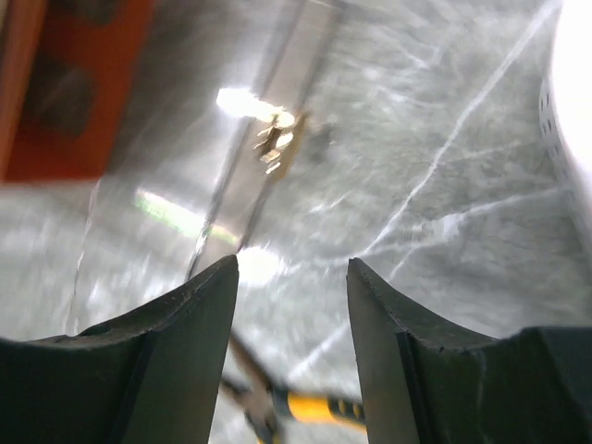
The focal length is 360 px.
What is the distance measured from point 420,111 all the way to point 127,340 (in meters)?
0.186

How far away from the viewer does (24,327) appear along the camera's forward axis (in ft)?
0.967

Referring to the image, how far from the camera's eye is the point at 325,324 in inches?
9.20

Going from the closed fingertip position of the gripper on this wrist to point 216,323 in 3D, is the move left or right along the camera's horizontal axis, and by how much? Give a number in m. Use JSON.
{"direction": "left", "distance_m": 0.022}

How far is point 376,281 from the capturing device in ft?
0.371

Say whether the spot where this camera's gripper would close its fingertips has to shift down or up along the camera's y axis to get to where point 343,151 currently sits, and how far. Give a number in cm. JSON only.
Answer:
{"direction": "up", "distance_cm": 5.9}

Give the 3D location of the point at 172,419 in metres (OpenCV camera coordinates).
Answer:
(-0.029, 0.044, 0.079)

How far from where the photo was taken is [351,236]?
22.1cm

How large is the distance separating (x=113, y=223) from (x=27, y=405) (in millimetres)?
241

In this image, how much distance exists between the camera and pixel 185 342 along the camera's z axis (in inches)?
3.43

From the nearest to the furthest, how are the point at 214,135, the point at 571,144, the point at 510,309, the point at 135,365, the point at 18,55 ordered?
the point at 135,365, the point at 571,144, the point at 18,55, the point at 510,309, the point at 214,135

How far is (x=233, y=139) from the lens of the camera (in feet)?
0.751

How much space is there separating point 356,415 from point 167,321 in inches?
7.41

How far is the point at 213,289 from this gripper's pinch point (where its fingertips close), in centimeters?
4.4

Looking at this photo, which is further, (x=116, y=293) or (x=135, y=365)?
(x=116, y=293)

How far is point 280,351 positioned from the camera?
244 mm

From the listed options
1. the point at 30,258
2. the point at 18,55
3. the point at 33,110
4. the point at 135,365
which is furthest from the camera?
the point at 30,258

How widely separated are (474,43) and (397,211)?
0.097 meters

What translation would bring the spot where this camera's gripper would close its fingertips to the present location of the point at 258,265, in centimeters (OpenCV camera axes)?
(-2.4, 1.1, 8.9)

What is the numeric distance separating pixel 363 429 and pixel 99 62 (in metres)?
0.295

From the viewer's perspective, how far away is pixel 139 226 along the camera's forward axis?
0.254m

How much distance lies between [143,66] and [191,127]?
5.1 centimetres

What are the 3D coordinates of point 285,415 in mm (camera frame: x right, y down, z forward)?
(-12, 129, 238)

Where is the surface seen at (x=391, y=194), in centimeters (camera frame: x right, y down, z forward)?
(5.2, -1.5, 21.2)

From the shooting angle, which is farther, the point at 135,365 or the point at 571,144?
the point at 571,144

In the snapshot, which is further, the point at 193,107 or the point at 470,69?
the point at 193,107

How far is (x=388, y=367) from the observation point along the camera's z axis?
0.075m
